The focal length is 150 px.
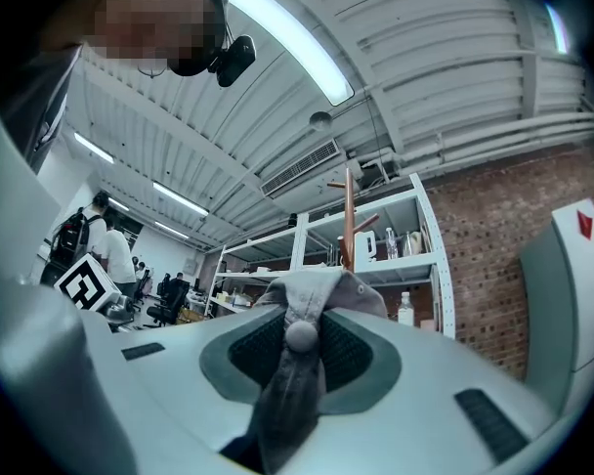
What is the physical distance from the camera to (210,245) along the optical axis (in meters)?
5.207

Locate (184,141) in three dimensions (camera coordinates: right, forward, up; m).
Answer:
(-1.509, 1.476, 1.268)

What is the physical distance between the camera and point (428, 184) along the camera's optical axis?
1.242m

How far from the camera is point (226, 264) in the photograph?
110.80 inches

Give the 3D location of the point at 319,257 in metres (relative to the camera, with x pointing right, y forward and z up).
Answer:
(0.295, 1.870, -0.259)

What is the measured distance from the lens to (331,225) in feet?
4.095

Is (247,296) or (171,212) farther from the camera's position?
(171,212)

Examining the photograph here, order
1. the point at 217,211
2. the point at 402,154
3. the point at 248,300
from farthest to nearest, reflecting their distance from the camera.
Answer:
1. the point at 217,211
2. the point at 248,300
3. the point at 402,154

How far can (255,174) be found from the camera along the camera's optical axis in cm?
221.6

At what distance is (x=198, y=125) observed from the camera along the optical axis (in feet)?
4.814

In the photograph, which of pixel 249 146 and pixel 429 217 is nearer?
pixel 429 217

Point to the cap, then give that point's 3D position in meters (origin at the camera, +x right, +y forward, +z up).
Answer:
(315, 300), at (0.012, 0.092, -0.041)

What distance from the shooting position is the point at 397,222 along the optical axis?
1.055 metres

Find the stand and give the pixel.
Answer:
[349, 216]

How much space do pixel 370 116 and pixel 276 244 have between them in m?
1.833

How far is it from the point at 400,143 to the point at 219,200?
2.896 meters

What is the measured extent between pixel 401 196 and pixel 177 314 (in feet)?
12.174

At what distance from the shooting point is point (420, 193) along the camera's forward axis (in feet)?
2.321

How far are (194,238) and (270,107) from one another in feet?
17.228
